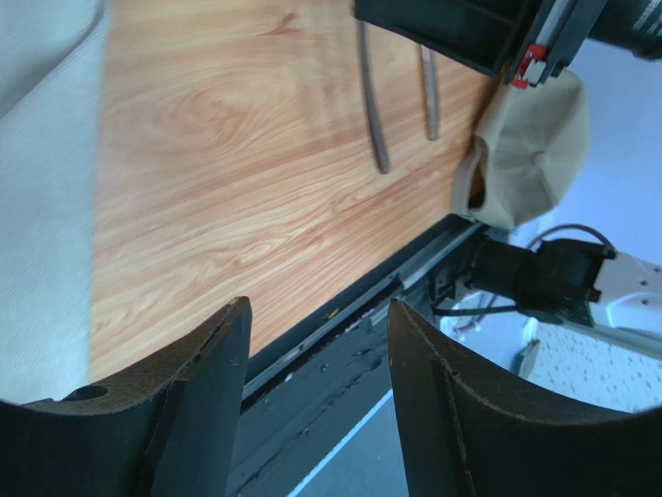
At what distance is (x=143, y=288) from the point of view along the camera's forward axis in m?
0.236

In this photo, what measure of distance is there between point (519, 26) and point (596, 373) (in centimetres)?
258.1

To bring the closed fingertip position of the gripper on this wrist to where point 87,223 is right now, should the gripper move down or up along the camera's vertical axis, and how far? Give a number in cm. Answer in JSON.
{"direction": "up", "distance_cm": 3.1}

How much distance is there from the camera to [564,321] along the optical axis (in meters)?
0.462

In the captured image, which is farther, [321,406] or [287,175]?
[321,406]

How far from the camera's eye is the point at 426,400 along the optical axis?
96 mm

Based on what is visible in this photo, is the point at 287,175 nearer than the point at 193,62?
No

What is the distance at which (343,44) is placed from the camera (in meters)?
0.300

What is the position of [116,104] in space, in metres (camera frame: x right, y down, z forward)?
(-0.098, -0.066, 0.201)

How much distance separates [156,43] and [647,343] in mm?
506

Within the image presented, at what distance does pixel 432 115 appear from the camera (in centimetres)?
40.0

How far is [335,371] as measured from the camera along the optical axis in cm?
39.5

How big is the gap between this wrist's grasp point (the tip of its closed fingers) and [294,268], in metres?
0.175

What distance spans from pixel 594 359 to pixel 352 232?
2.401 metres

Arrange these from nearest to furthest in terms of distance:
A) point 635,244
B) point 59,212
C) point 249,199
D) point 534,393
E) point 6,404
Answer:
point 6,404, point 534,393, point 59,212, point 249,199, point 635,244

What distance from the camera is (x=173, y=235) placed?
0.241 meters

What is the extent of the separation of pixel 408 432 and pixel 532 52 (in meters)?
0.172

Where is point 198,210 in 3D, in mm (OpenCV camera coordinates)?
(-75, -21, 249)

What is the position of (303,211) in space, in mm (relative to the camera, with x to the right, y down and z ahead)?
(-20, -26, 315)

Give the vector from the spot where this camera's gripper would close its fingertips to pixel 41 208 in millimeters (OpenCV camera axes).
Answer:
(-106, -36, 17)

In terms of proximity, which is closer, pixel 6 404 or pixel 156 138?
pixel 6 404

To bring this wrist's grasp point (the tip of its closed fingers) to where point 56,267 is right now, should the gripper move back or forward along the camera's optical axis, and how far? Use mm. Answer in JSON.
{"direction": "forward", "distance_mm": 28}

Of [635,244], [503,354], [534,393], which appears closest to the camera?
[534,393]

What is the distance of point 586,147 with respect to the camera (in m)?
0.498

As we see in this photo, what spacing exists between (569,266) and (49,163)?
461mm

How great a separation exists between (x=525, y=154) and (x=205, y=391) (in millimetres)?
479

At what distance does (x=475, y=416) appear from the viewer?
67mm
